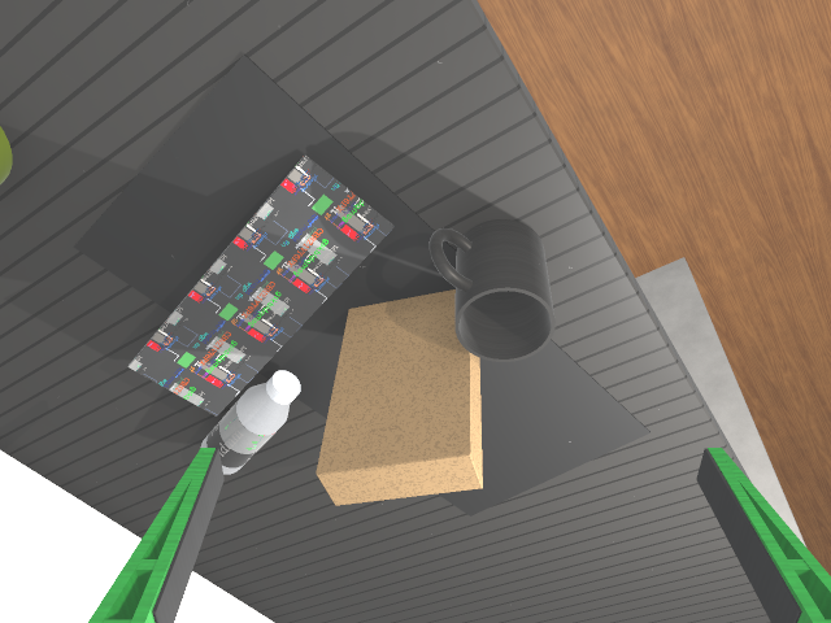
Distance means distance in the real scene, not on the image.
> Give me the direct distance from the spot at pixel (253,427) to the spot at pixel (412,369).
~20.6 cm
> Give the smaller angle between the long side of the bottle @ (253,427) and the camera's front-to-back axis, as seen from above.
~33 deg
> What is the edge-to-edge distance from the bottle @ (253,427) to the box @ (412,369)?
~7.5 cm
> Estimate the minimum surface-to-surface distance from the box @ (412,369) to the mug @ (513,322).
~0.4 cm
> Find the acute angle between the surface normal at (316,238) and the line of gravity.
~13 deg
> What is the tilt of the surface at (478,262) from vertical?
~0 deg
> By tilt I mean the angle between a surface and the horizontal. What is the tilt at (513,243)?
~90 deg
